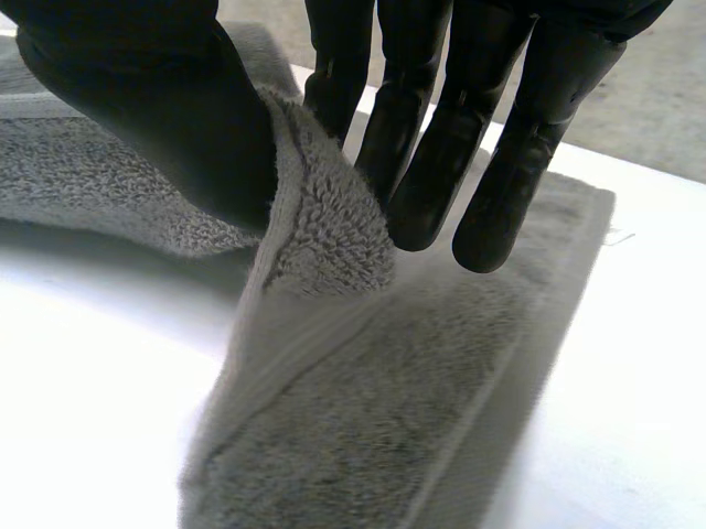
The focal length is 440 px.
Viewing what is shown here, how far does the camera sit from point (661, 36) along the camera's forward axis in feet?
1.605

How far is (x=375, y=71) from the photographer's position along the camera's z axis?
674 mm

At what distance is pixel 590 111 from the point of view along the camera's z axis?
553mm

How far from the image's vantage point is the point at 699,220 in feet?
1.410

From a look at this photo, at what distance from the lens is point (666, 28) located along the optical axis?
0.484 metres

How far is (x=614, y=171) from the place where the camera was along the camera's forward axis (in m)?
0.512

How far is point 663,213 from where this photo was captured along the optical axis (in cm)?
43.3
